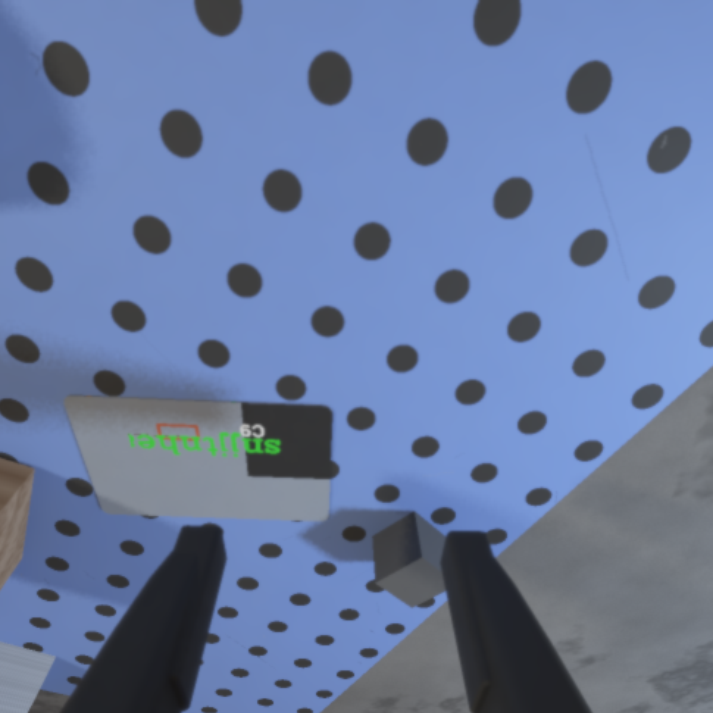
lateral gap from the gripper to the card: 1.8 inches left
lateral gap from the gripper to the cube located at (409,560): 1.0 inches right
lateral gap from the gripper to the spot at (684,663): 7.2 inches right
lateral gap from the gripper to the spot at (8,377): 4.0 inches left
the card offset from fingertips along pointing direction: 1.9 inches
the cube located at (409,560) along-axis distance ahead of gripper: 1.1 inches
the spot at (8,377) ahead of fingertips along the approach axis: 1.9 inches
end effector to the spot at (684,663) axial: 2.0 inches
